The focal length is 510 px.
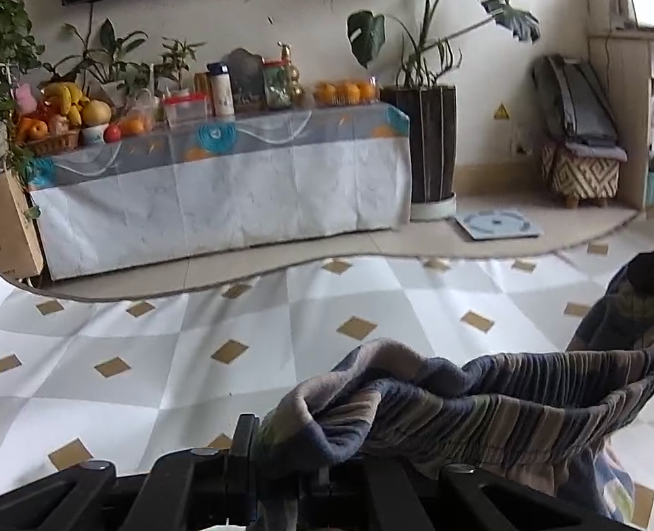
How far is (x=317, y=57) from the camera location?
1.767 m

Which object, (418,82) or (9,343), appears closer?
(9,343)

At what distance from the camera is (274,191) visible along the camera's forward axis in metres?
1.582

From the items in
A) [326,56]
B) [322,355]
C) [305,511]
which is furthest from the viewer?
[326,56]

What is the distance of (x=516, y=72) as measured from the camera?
1900mm

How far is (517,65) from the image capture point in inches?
74.34

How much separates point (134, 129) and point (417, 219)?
100.9cm

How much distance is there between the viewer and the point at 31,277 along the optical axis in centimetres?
146.4

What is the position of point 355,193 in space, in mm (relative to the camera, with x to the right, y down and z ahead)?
(94, -235, 1634)

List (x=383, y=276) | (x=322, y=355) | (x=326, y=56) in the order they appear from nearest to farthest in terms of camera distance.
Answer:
(x=322, y=355), (x=383, y=276), (x=326, y=56)

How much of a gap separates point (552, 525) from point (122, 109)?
177.1 centimetres

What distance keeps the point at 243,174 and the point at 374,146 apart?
1.389 feet

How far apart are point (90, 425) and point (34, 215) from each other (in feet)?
3.784

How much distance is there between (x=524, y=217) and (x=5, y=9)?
6.449 feet

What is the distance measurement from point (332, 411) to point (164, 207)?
4.985ft

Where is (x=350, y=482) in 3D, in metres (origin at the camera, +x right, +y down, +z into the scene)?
(0.005, 0.044, 0.096)

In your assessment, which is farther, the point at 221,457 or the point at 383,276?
the point at 383,276

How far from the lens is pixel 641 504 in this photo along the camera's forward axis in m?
0.314

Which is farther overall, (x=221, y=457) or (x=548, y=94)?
(x=548, y=94)

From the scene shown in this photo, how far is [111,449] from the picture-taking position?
47.8 centimetres

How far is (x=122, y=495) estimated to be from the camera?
80 millimetres

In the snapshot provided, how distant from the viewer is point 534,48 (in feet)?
6.140

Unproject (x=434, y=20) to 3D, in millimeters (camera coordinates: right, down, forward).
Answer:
(430, -948, 1757)
